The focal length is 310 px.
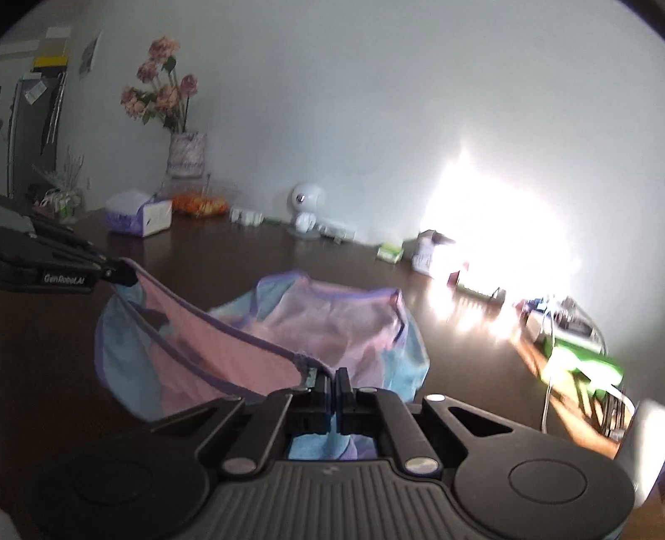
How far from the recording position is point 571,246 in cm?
53.4

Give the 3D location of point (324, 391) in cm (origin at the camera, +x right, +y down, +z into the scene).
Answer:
(-0.3, 4.1, 10.1)

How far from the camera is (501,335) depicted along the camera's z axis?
1.394ft

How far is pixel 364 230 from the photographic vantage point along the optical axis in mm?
766

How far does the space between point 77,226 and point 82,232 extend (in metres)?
0.071

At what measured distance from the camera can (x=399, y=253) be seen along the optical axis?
67.7 cm

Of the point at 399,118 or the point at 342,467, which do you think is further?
the point at 399,118

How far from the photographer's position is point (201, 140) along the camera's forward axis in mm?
887

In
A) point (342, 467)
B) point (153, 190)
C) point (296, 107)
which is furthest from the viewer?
point (153, 190)

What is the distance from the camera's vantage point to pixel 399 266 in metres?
0.650

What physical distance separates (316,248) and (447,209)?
307 millimetres

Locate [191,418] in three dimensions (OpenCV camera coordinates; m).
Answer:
(-0.038, 0.039, 0.071)

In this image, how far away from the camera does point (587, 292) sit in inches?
20.82

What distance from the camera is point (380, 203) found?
2.399ft

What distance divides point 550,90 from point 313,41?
0.605 metres

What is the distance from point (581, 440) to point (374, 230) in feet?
2.057

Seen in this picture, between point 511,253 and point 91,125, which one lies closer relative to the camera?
point 511,253

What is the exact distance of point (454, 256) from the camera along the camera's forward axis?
2.029 ft

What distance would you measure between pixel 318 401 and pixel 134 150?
5.273 ft

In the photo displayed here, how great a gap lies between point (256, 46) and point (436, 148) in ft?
2.096

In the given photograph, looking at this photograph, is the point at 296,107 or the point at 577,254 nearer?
the point at 577,254

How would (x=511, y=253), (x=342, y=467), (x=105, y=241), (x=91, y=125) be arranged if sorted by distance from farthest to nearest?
(x=91, y=125)
(x=511, y=253)
(x=105, y=241)
(x=342, y=467)

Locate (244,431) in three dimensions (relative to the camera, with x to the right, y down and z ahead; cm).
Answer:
(-2.1, 3.7, 6.3)
